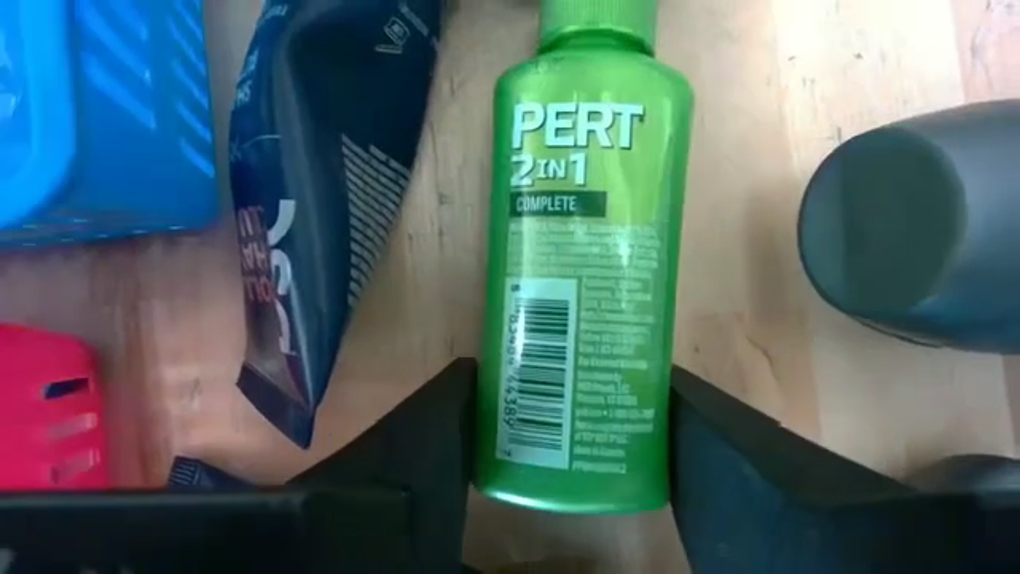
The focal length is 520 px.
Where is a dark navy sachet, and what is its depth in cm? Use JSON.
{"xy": [335, 192], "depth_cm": 8.3}
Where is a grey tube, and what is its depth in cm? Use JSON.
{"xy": [917, 238], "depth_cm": 7.7}
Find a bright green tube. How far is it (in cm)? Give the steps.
Position in the image: (584, 238)
Edge pixels: (489, 249), (678, 260)
Span in the image = √((678 − 489)² + (260 − 249)²) = 189 px
Physical span ≈ 3.3 cm
Distance from the camera = focal length × physical span / span in the image = 520 × 3.3 / 189 = 9.1 cm
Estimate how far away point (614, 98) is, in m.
0.09
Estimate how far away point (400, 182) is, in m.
0.10
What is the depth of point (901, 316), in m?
0.08
